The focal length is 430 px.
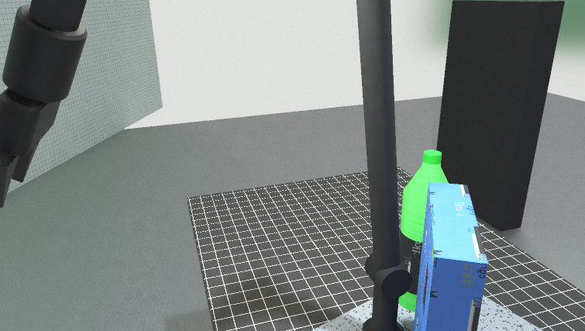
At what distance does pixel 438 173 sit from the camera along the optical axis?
2.509ft

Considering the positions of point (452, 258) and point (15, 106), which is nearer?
point (15, 106)

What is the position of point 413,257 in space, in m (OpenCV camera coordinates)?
(0.222, 0.169, 0.809)

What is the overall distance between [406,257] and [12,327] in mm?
1902

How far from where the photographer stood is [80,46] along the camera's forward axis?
406 millimetres

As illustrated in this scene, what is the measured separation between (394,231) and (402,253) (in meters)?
0.187

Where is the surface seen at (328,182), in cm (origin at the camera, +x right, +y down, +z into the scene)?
(11.5, 5.5, 141.4)

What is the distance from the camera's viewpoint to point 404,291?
2.302ft

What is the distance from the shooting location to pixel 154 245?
8.264ft

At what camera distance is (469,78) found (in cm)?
267.4

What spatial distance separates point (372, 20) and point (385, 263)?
36.5 centimetres

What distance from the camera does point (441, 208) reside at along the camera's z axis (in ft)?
1.955

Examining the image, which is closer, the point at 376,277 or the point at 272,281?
the point at 376,277

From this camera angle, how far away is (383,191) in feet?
2.078

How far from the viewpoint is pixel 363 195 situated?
1321 millimetres

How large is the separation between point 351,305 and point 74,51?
68.4 centimetres

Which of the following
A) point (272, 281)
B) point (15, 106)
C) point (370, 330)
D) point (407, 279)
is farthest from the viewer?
point (272, 281)
